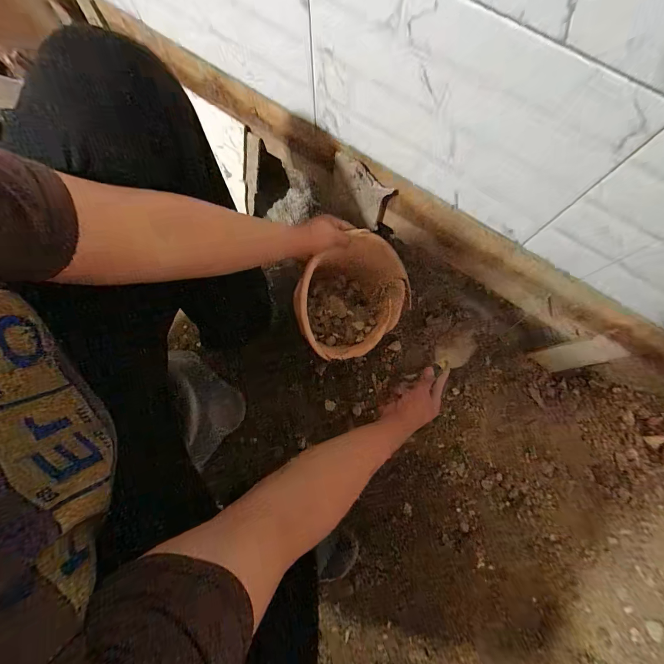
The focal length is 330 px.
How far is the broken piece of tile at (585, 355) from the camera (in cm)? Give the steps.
Endpoints: (535, 362), (621, 345)
Physical size ≈ 17.6 cm
Apparent size = sqrt((621 - 535)^2 + (362 - 345)^2) = 88 px
Depth = focal length * physical size / apparent size = 330 * 17.6 / 88 = 66.0 cm
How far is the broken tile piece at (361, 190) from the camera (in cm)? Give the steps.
Endpoints: (338, 150), (375, 231)
Physical size ≈ 17.3 cm
Apparent size = sqrt((375 - 338)^2 + (231 - 150)^2) = 89 px
Depth = focal length * physical size / apparent size = 330 * 17.3 / 89 = 64.1 cm
